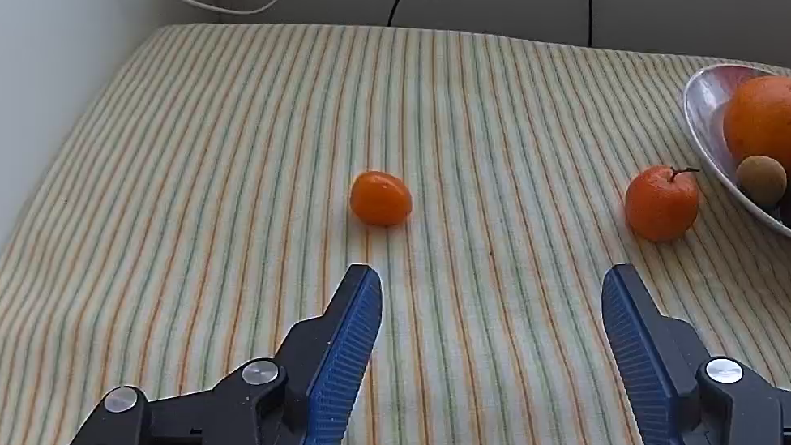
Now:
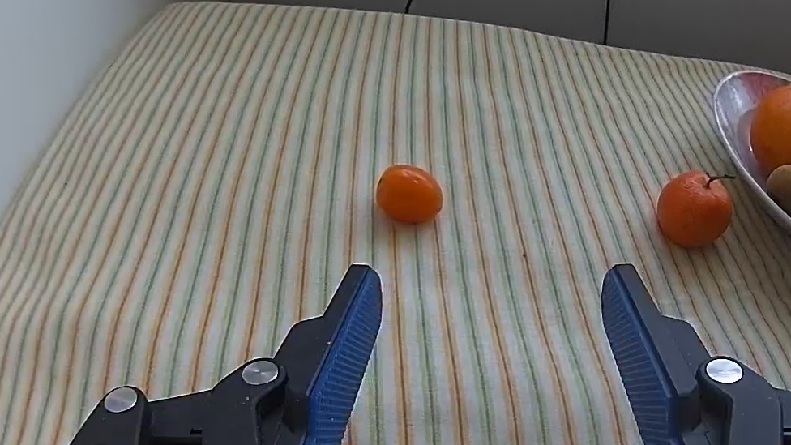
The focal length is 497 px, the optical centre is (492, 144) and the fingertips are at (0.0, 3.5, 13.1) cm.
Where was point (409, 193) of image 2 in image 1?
[380, 198]
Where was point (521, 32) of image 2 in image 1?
[496, 38]
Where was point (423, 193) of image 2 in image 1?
[392, 197]
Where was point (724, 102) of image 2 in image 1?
[694, 97]
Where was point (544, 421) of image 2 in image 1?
[505, 411]
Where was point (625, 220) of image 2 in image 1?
[593, 217]
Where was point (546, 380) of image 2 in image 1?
[508, 372]
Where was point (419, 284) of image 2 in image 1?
[390, 284]
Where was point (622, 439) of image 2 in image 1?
[584, 429]
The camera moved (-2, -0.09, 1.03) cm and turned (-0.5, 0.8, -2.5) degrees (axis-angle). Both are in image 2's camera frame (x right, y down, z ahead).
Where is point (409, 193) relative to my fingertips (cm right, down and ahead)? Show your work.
Match in image 1: (380, 198)
Lens distortion: too large to triangulate
Estimated depth ~ 20.5 cm
Right of the camera = (x - centre x) * depth / focal length = (409 - 492) * 20.5 / 497 = -3.4 cm
Down from the camera = (y - centre y) * depth / focal length = (193 - 144) * 20.5 / 497 = 2.0 cm
From the fingertips = (right, down, depth) - fingertips = (-3.4, 2.0, 20.5) - (0.0, 3.5, 13.1) = (-3.4, -1.5, 7.4) cm
Between the fingers? no
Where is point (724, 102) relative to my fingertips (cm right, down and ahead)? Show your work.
Match in image 1: (694, 97)
Lens distortion: too large to triangulate
Estimated depth ~ 28.8 cm
Right of the camera ~ 14.6 cm
Down from the camera ~ -2.6 cm
From the fingertips = (right, down, depth) - fingertips = (14.6, -2.6, 28.8) - (0.0, 3.5, 13.1) = (14.6, -6.1, 15.7) cm
Between the fingers? no
